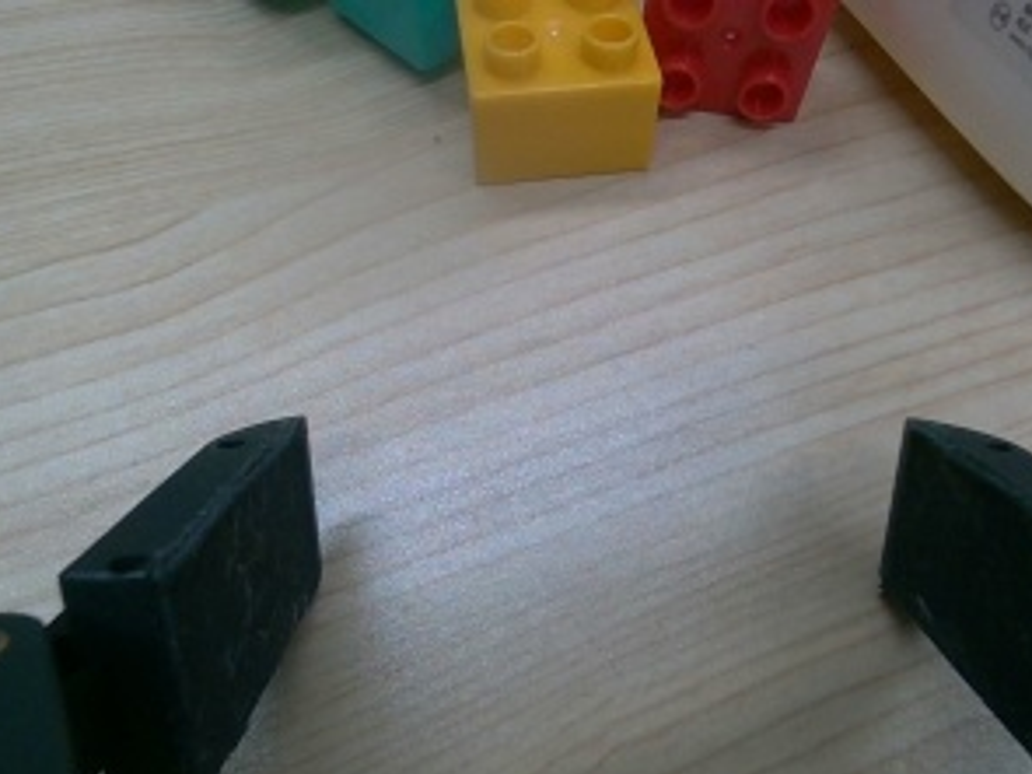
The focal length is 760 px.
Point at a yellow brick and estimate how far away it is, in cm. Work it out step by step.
Position in the image: (557, 54)
Opposite edges: (469, 92), (658, 75)
Span in the image = sqrt((658 - 469)^2 + (92 - 75)^2) = 190 px
Physical span ≈ 3.1 cm
Distance from the camera = focal length * physical span / span in the image = 760 * 3.1 / 190 = 12.4 cm
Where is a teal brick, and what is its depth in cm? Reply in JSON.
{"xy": [432, 50], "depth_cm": 14.5}
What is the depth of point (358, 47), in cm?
15.6
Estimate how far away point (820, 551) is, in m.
0.104
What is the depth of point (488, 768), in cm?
9.1
